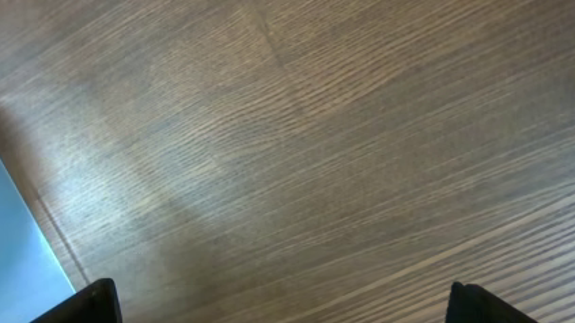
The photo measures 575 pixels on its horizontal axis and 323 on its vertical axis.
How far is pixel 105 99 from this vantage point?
1.111 ft

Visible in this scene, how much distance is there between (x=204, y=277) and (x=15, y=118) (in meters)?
0.200

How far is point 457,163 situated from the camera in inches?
11.49

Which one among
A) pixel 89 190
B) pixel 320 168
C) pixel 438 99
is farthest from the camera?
pixel 89 190

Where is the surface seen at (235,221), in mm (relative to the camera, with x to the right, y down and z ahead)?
(-38, 44, 328)

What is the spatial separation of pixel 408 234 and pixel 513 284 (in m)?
0.075

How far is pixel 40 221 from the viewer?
36.0 centimetres

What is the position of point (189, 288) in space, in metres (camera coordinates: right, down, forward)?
(-0.074, 0.096, 0.341)

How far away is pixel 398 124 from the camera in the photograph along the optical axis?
0.297 meters

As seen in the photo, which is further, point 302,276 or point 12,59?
point 12,59

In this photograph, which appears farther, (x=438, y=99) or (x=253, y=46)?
(x=253, y=46)

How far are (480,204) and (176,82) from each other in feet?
0.756

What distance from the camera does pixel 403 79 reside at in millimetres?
293

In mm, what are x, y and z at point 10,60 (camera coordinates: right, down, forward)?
(-223, -82, 352)

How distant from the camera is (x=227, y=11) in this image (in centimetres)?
31.2

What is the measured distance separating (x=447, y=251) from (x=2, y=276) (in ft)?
1.159

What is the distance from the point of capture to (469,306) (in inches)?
3.38

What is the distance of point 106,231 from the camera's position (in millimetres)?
350

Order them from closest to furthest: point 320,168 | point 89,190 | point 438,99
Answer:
point 438,99, point 320,168, point 89,190

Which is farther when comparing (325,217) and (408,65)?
(325,217)

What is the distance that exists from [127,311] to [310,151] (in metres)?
0.195

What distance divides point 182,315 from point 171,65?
0.190 m

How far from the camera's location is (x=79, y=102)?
343 mm
